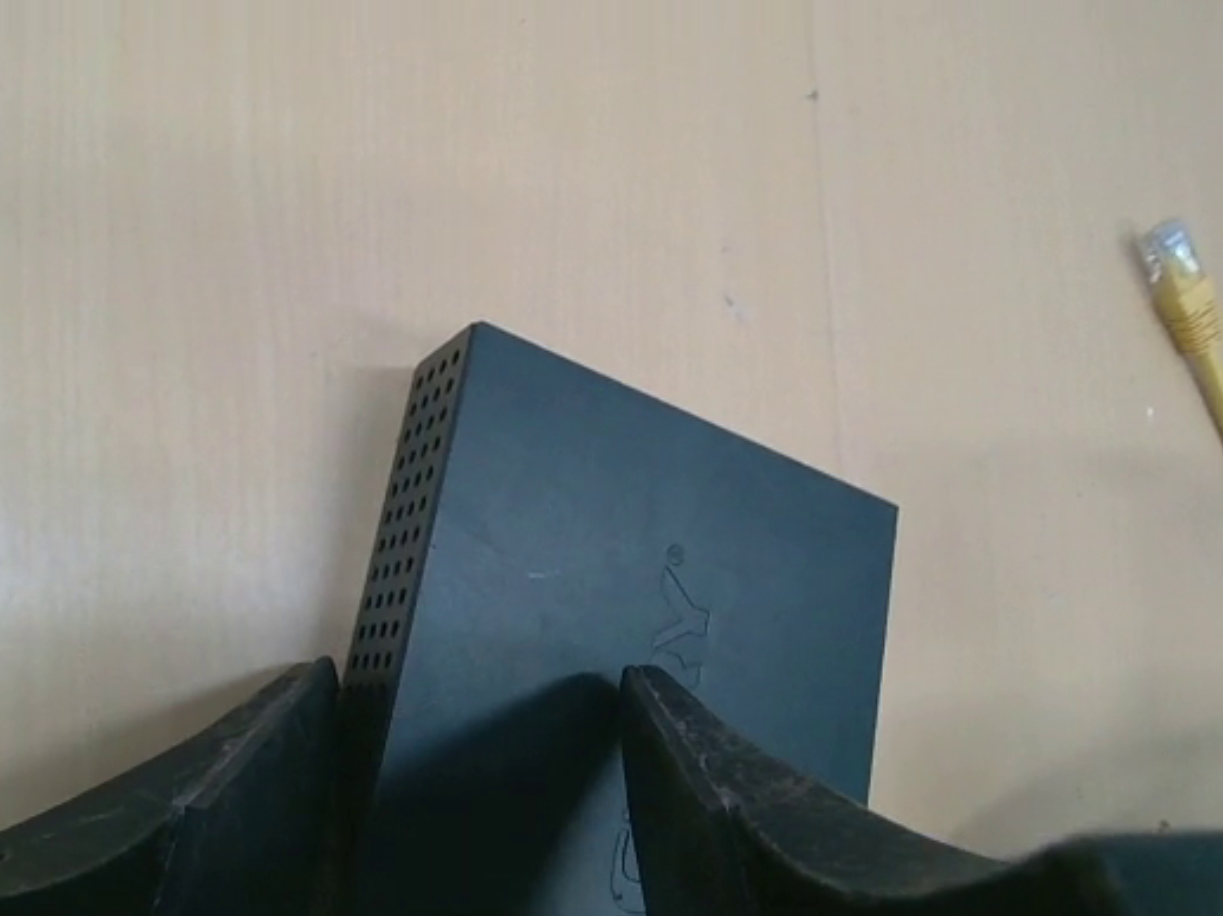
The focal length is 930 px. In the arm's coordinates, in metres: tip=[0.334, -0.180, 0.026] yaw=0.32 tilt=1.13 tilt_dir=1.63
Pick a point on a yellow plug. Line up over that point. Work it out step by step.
Yellow plug: pixel (1183, 294)
Going straight down, the gripper lands at: (478, 682)
Gap right in the image ~ 0.249 m
Gap up in the image ~ 0.128 m
Image right, in the arm's axes = (cos(yaw), sin(yaw)) = (cos(0.32), sin(0.32)) = (0.949, 0.315)
Image up, in the arm's axes = (-sin(yaw), cos(yaw)) = (-0.315, 0.949)
Move = gap right * image right + gap up * image up = 0.249 * (0.949, 0.315) + 0.128 * (-0.315, 0.949) = (0.196, 0.200) m
Target = tip + move = (0.334, -0.180) + (0.196, 0.200) = (0.530, 0.020) m
Length of the move = sqrt(0.196**2 + 0.200**2) = 0.280 m
Lined up already (within 0.02 m)? 0.280 >= 0.02, so no
